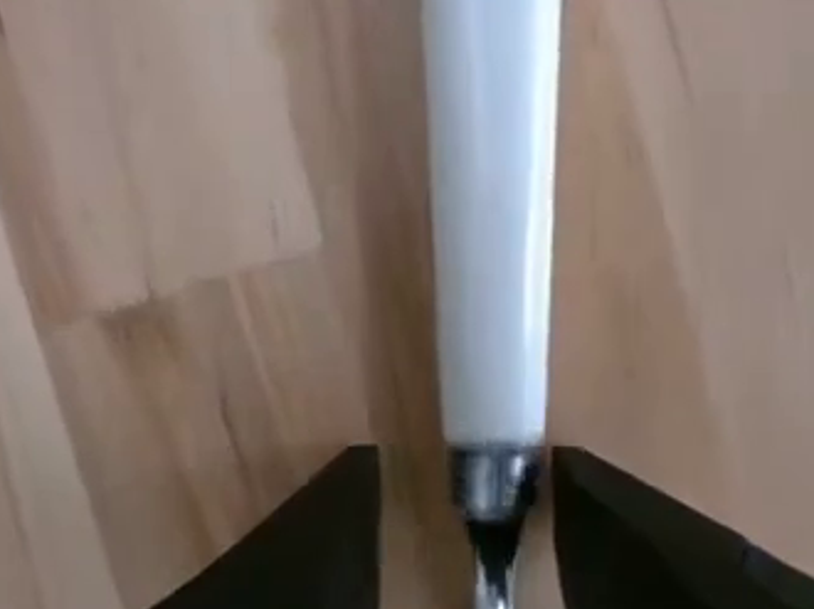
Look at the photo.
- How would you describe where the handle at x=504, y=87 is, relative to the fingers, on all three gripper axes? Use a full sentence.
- The move that takes the tool tip to the handle, in its own frame, is 0.1 cm to the right, 5.1 cm up and 0.3 cm back.
